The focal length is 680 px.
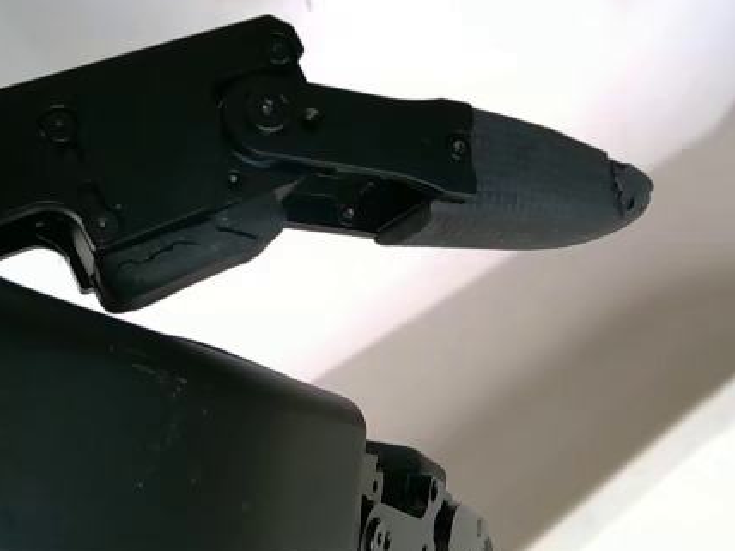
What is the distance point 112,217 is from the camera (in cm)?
7.8

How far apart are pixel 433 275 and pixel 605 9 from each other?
0.907 ft

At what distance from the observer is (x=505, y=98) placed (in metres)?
0.494

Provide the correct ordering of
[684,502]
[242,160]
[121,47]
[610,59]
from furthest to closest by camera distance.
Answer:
1. [684,502]
2. [610,59]
3. [121,47]
4. [242,160]

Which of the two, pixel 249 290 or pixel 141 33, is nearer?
pixel 141 33

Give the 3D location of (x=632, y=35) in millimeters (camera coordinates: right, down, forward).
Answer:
(214, -195, 552)

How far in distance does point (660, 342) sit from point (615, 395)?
11.7 centimetres

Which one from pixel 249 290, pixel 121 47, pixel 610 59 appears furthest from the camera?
pixel 610 59

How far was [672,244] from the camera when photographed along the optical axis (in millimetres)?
1108

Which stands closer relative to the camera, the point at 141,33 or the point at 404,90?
the point at 141,33

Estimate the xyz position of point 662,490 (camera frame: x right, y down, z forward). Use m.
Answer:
(0.397, 0.290, 0.966)

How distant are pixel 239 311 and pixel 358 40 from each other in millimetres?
213

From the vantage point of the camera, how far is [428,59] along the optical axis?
15.23 inches

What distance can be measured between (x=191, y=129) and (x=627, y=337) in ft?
3.622

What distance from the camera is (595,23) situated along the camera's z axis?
0.491 m

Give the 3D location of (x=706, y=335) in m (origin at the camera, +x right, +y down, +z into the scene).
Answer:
(0.533, 0.093, 1.115)

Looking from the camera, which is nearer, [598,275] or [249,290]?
[249,290]

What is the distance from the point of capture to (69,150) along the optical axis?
0.076 m

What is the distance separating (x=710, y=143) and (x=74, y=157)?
1.105m

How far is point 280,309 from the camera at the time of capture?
0.505 meters

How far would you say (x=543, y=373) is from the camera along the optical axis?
1071 mm

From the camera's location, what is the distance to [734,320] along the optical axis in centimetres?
112.2

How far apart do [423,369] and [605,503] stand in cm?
30.8
